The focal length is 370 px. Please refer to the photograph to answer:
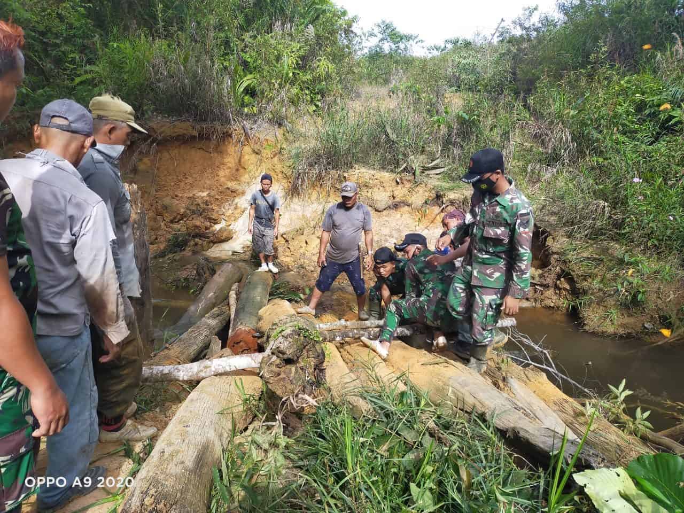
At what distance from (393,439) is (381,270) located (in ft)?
7.66

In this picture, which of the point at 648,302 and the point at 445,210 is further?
the point at 445,210

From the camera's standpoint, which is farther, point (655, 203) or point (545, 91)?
point (545, 91)

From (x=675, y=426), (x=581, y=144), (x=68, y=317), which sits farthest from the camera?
(x=581, y=144)

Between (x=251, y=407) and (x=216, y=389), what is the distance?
0.27 metres

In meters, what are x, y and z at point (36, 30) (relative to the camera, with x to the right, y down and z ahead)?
(-7.08, -5.23, 8.59)

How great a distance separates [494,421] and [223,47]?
36.7ft

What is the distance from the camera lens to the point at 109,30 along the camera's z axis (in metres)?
9.67

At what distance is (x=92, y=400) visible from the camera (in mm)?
1953

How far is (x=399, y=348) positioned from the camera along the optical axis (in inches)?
146

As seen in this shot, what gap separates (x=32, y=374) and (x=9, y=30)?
1.10 metres

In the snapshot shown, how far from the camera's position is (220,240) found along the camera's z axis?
29.5 ft

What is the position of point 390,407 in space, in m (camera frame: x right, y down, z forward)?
(0.31, 0.96, 2.36)

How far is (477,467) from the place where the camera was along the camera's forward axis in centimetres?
196

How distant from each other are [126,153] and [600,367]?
35.1ft

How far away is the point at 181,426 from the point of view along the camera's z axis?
212cm

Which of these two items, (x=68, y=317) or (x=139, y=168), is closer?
(x=68, y=317)

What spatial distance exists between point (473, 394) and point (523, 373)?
1.55 meters

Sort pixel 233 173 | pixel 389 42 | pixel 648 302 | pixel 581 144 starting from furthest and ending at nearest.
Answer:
pixel 389 42 > pixel 233 173 > pixel 581 144 > pixel 648 302

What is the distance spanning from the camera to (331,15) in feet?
36.8

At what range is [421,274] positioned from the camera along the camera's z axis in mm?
3979

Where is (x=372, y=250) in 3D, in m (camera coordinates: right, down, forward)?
(0.44, -0.09, 5.31)

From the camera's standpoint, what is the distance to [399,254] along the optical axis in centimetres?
784
